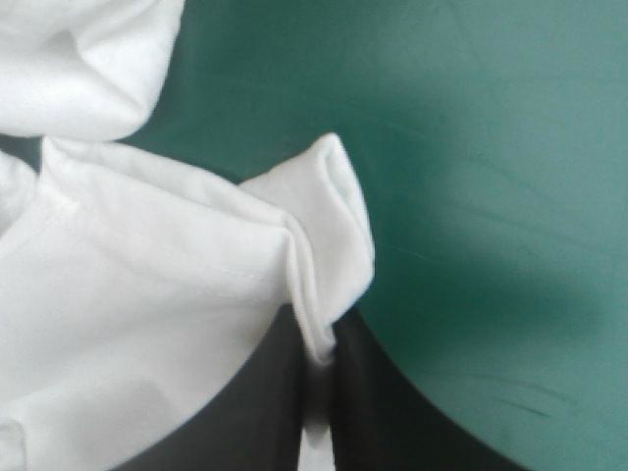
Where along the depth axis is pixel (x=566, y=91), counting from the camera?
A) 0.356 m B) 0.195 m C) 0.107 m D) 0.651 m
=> C
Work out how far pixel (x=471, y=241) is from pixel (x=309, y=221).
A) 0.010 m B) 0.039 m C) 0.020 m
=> B
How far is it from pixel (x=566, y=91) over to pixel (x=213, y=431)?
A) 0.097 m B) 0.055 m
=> A
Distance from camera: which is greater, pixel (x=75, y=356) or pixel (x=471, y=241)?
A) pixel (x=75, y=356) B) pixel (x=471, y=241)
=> A
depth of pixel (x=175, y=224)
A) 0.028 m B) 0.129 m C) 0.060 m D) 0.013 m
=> B
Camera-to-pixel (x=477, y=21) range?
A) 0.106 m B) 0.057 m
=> A
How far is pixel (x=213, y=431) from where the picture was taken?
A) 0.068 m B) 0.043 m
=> A
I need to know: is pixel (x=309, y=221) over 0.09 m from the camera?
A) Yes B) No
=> A
